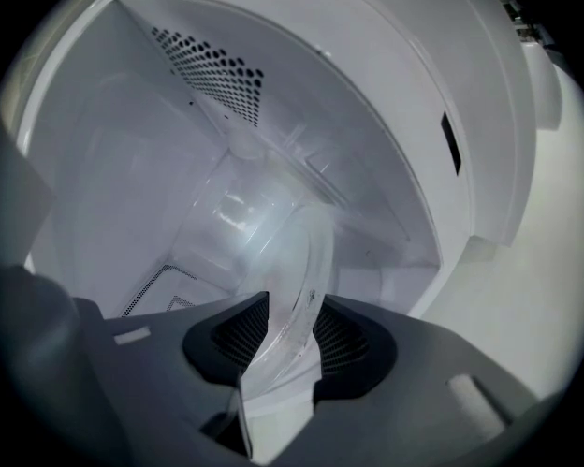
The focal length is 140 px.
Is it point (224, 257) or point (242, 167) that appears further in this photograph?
point (224, 257)

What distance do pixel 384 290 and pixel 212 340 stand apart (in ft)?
0.331

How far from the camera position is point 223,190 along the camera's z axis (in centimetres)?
25.9

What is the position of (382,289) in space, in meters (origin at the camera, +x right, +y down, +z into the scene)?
(0.061, 0.038, 0.083)

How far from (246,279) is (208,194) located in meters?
0.204

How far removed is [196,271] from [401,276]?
0.365 metres

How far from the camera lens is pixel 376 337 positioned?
47 mm

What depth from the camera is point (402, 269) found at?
0.242 feet

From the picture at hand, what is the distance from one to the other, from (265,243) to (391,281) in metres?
0.267

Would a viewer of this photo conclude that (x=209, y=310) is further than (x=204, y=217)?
No

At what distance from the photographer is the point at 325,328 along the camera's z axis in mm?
80

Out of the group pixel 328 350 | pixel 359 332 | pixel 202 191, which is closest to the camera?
pixel 359 332

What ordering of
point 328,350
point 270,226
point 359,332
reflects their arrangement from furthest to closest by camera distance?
1. point 270,226
2. point 328,350
3. point 359,332

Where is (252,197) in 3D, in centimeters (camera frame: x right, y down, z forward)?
(-8.2, -7.3, 28.0)

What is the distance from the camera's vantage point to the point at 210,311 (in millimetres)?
65

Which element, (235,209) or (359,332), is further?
(235,209)

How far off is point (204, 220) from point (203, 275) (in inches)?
5.22

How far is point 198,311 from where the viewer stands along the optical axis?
0.062 metres

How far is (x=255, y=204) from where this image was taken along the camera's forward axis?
287 millimetres

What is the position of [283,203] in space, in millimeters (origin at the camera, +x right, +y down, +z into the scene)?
(-18, -61, 282)

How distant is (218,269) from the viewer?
0.307 m

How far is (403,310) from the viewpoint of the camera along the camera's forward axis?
0.063 m

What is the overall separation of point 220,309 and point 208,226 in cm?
25.4
